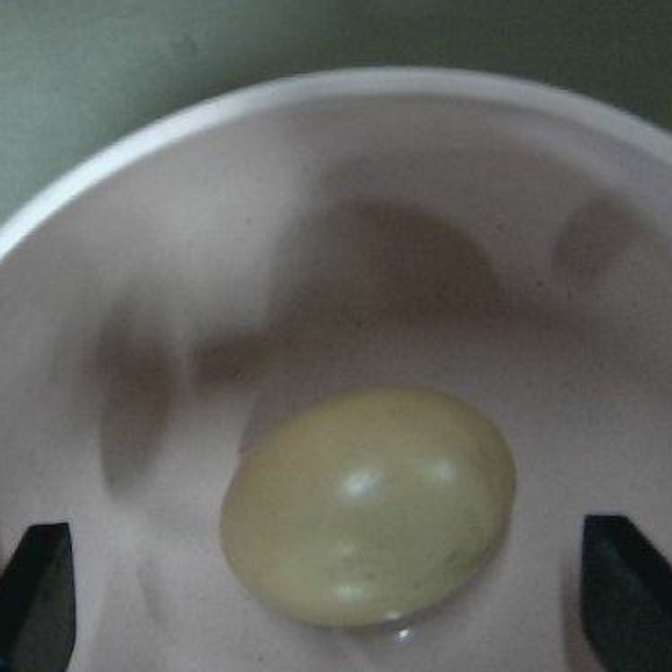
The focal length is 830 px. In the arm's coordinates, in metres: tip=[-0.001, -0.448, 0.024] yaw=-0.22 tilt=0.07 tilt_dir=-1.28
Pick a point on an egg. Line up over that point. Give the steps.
Egg: at (369, 509)
Going straight down, the gripper lands at: (321, 542)
Error right in the image ≈ 0.008 m
Error up in the image ≈ 0.011 m
Image right, in the arm's axes = (cos(yaw), sin(yaw)) = (cos(-0.22), sin(-0.22)) = (0.976, -0.218)
Image up, in the arm's axes = (-sin(yaw), cos(yaw)) = (0.218, 0.976)
Move = error right × image right + error up × image up = 0.008 × (0.976, -0.218) + 0.011 × (0.218, 0.976) = (0.010, 0.009) m
Target = tip + move = (-0.001, -0.448) + (0.010, 0.009) = (0.009, -0.439) m
Distance to move = √(0.010² + 0.009²) = 0.013 m
Already lined up (within 0.02 m)? 0.013 < 0.02, so yes
